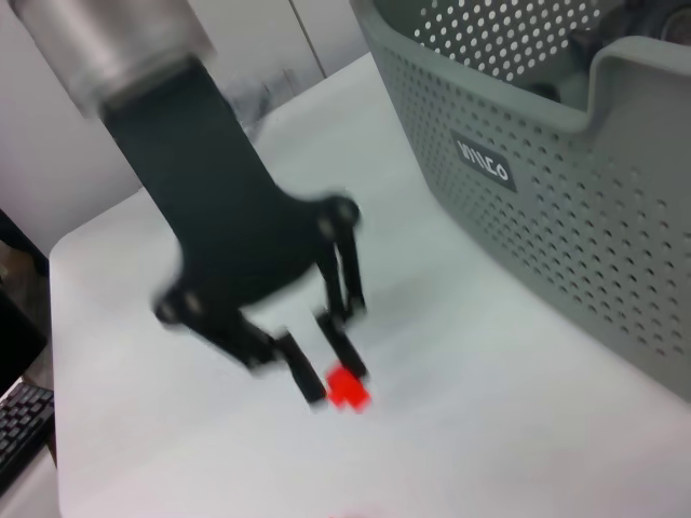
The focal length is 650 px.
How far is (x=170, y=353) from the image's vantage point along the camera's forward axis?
0.49m

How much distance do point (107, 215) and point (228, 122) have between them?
483mm

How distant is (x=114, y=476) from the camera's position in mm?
420

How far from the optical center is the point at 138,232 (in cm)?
64.9

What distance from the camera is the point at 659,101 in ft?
0.64

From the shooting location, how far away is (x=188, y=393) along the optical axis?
0.45 m

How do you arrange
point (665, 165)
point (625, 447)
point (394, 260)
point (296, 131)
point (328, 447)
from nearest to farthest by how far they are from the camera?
1. point (665, 165)
2. point (625, 447)
3. point (328, 447)
4. point (394, 260)
5. point (296, 131)

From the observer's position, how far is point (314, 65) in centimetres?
76.0

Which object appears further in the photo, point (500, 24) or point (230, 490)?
point (500, 24)

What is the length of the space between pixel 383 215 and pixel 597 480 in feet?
0.86

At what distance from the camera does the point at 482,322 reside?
38.9 centimetres

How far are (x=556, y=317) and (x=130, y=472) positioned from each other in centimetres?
27.8

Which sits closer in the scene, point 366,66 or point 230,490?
point 230,490

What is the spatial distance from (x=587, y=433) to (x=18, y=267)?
2450 millimetres

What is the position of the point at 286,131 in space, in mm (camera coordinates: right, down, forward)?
(-68, -137, 683)

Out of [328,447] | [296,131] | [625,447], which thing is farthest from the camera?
[296,131]

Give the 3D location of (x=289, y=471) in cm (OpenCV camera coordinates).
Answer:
(-3.5, 11.7, 36.8)

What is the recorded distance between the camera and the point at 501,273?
411 mm

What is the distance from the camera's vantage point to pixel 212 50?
688mm

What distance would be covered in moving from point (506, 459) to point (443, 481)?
33 mm

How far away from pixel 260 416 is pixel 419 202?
0.20m

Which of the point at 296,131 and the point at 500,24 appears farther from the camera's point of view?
the point at 296,131

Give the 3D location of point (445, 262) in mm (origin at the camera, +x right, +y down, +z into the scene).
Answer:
(63, 0, 438)
